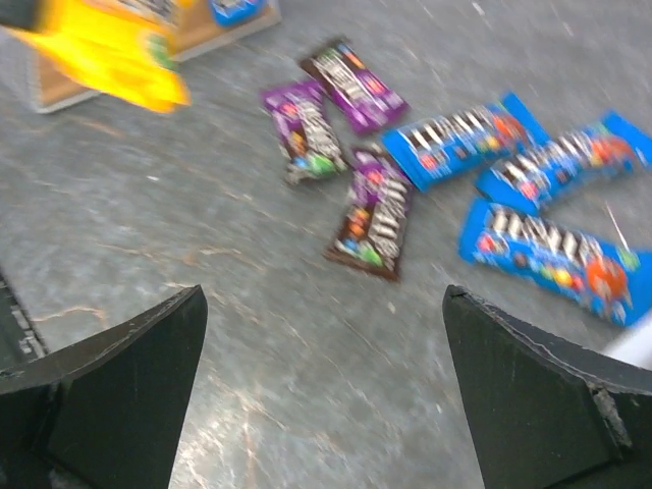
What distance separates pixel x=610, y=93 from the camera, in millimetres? 407 millimetres
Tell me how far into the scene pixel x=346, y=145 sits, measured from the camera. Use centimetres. 42.2 centimetres
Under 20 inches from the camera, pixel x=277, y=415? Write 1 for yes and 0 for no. 1
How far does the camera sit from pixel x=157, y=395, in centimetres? 10.7 centimetres
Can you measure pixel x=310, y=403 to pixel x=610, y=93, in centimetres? 38.8 centimetres
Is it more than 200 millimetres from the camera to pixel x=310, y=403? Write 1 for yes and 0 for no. 1
